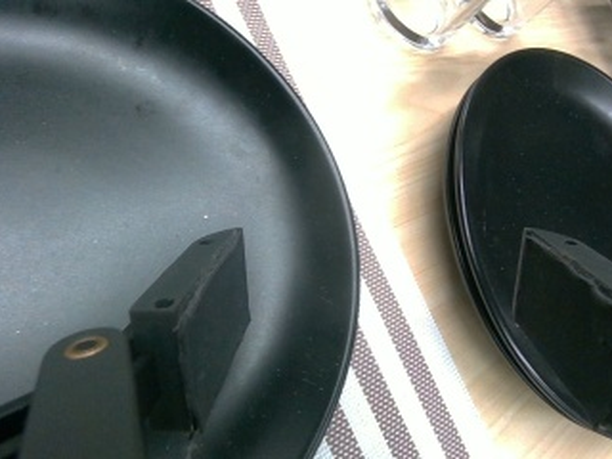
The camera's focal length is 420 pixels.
Q: I'd like the distance from the camera to the spot at (599, 417). A rough figure will do.
A: 0.07 meters
Q: Please tell me whether the spot at (31, 209) or the spot at (383, 194) is farther from the camera.
A: the spot at (383, 194)
Q: Tell me how far into the scene the spot at (513, 46) sits, measured from the camera. A rough figure will do.
A: 0.28 meters
Q: Which has the larger depth value, the spot at (140, 368) or the spot at (217, 60)?
A: the spot at (217, 60)
